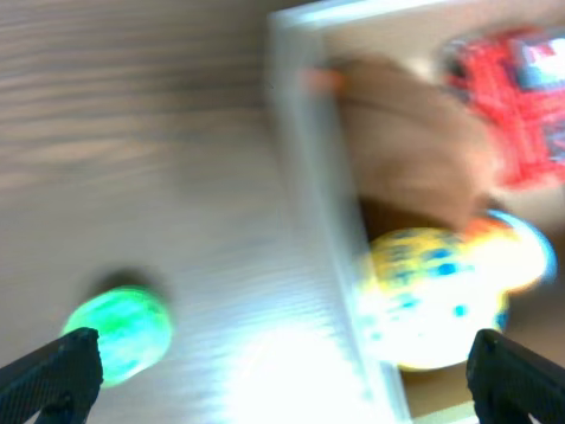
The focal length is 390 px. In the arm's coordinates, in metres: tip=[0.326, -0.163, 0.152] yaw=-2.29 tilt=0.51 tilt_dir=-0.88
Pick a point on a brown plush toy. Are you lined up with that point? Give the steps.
Brown plush toy: at (416, 137)
Spot straight below the gripper: (256, 275)
Error right in the image ≈ 0.071 m
Error up in the image ≈ 0.073 m
Image right, in the arm's axes = (cos(yaw), sin(yaw)) = (cos(-2.29), sin(-2.29)) = (-0.659, -0.752)
Image up, in the arm's axes = (-sin(yaw), cos(yaw)) = (0.752, -0.659)
Move = error right × image right + error up × image up = 0.071 × (-0.659, -0.752) + 0.073 × (0.752, -0.659) = (0.008, -0.101) m
New position = tip + move = (0.326, -0.163) + (0.008, -0.101) = (0.334, -0.264) m
Distance to move = √(0.008² + (-0.101)²) = 0.101 m
Lined up (within 0.02 m)? 0.101 ≥ 0.02, so no
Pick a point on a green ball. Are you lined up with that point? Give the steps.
Green ball: at (127, 313)
Spot straight below the gripper: (256, 275)
Error right in the image ≈ -0.076 m
Error up in the image ≈ -0.020 m
Image right, in the arm's axes = (cos(yaw), sin(yaw)) = (cos(-2.29), sin(-2.29)) = (-0.659, -0.752)
Image up, in the arm's axes = (-sin(yaw), cos(yaw)) = (0.752, -0.659)
Move = error right × image right + error up × image up = -0.076 × (-0.659, -0.752) + (-0.020) × (0.752, -0.659) = (0.035, 0.070) m
New position = tip + move = (0.326, -0.163) + (0.035, 0.070) = (0.361, -0.093) m
Distance to move = √(0.035² + 0.070²) = 0.078 m
Lined up (within 0.02 m)? 0.078 ≥ 0.02, so no
